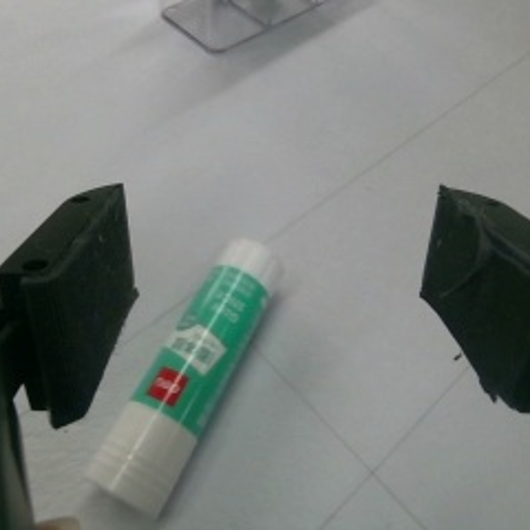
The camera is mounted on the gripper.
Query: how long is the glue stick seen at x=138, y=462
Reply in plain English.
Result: In real life, the glue stick seen at x=138, y=462 is about 9.5cm long.
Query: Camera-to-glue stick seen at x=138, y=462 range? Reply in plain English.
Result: The image puts the glue stick seen at x=138, y=462 at a depth of 13.8cm.
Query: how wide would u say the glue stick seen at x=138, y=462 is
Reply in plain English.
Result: Measured across, the glue stick seen at x=138, y=462 comes to 2.4cm.
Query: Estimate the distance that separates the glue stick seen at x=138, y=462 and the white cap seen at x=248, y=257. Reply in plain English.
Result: The straight-line distance between the glue stick seen at x=138, y=462 and the white cap seen at x=248, y=257 is 7.7cm.
